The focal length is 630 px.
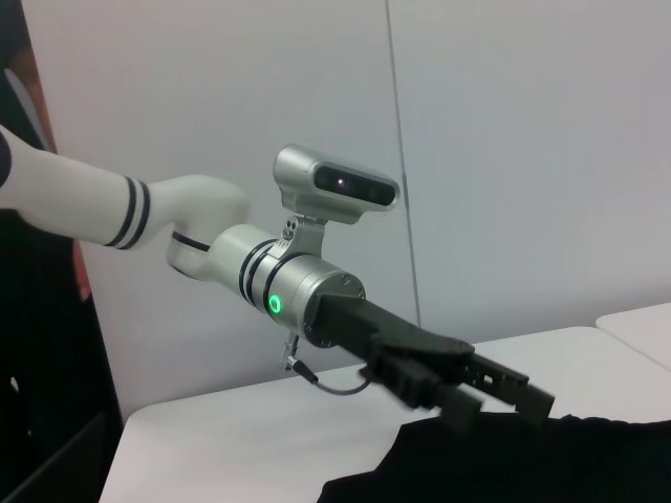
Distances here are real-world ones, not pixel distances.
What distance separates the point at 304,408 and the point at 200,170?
0.307m

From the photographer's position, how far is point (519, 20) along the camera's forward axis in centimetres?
75.8

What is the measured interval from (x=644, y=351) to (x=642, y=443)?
0.205 m

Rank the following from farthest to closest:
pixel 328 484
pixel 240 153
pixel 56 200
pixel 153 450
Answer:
pixel 240 153 > pixel 153 450 > pixel 328 484 > pixel 56 200

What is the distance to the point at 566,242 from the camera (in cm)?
85.0

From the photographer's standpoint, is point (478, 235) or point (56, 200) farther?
point (478, 235)

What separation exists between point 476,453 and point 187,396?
17.06 inches

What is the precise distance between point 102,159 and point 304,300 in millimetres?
412

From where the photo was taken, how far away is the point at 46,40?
704mm

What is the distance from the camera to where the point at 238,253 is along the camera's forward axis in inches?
19.99

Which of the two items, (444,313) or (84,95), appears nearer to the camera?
(84,95)

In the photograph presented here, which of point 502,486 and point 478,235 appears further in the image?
point 478,235

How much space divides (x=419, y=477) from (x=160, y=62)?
20.54 inches

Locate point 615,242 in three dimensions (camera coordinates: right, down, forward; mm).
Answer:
(366, -16, 854)

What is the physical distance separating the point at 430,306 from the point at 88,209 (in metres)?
0.505

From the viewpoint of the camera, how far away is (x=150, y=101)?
0.735 meters

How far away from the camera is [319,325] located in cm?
45.5

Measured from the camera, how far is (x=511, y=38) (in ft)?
2.505

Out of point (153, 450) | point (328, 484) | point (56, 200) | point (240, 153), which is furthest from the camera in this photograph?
point (240, 153)

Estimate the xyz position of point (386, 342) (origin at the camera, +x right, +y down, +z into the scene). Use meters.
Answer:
(0.029, 0.057, 0.409)

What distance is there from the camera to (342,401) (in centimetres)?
70.5

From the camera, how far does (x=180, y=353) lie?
838 mm

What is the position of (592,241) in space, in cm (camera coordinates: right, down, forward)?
(33.5, -1.7, 85.1)
